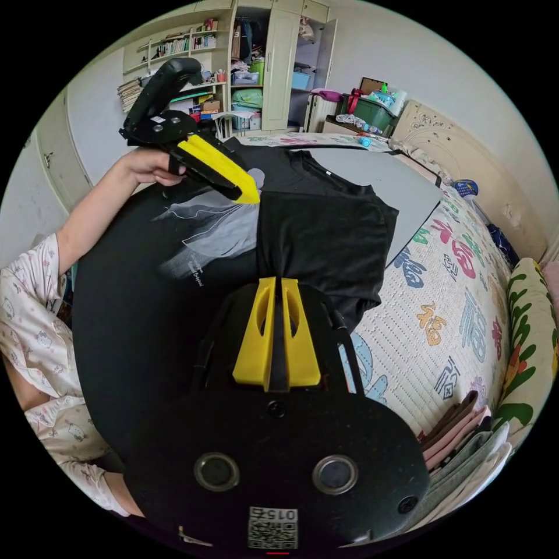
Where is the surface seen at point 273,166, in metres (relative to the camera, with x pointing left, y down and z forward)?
(0.008, -0.408, 0.491)

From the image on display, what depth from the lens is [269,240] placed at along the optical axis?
314 mm

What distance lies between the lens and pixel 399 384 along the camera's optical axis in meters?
0.207

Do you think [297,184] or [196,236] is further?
[297,184]

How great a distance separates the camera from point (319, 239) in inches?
12.48

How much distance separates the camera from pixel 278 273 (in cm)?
27.5

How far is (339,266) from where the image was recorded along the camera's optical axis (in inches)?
11.23

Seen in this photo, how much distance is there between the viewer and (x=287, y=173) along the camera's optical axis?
0.466m

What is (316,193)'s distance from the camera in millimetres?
411

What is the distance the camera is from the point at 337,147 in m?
0.774

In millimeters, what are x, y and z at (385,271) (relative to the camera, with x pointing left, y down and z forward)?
(-244, -26, 320)

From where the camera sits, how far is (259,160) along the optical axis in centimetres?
51.2

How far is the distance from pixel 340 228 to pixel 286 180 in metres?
0.244

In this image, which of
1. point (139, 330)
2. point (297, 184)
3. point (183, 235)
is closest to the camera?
point (139, 330)

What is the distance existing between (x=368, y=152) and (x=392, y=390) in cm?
134.9

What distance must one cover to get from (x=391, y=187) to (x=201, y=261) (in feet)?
2.579

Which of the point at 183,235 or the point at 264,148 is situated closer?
the point at 183,235

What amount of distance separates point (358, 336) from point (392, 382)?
0.108m

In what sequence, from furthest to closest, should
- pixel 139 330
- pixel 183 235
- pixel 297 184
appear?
pixel 297 184, pixel 183 235, pixel 139 330

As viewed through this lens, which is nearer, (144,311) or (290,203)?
(144,311)

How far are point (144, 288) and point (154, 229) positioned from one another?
0.159 meters

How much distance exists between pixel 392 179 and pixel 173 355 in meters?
1.047

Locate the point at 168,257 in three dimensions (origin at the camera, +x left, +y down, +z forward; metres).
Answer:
(0.214, -0.051, 0.283)
